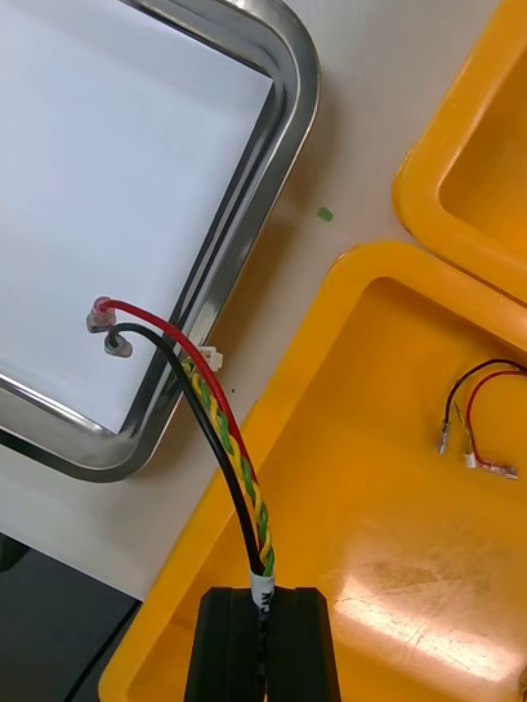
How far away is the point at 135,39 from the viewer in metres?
0.244

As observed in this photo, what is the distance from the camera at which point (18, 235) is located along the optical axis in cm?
27.6

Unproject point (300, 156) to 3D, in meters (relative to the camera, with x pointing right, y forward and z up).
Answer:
(0.019, 0.259, 0.099)

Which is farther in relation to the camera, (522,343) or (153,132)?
(153,132)

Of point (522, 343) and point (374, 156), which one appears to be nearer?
point (522, 343)

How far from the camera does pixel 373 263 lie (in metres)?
0.204

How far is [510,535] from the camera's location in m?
0.306

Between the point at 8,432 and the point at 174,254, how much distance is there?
13.5 cm

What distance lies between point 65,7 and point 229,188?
0.115 m

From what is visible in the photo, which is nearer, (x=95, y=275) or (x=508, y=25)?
(x=508, y=25)

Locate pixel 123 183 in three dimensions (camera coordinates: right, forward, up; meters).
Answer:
(-0.073, 0.264, 0.087)

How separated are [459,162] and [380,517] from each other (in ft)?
0.673

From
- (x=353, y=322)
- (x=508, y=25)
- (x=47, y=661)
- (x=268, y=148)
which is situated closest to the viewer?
(x=508, y=25)

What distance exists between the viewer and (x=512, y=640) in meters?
0.328

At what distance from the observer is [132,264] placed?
27.6 cm

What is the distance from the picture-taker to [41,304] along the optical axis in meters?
0.287

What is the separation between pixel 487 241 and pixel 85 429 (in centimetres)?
23.5

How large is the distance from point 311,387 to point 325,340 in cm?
7.9

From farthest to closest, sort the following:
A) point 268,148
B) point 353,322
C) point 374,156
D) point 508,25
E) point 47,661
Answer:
point 47,661, point 353,322, point 374,156, point 268,148, point 508,25

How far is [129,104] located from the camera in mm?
253

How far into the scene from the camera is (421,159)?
0.191 m

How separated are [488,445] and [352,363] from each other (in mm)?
93

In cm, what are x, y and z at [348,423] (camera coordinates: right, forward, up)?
(4.9, 29.4, -4.2)
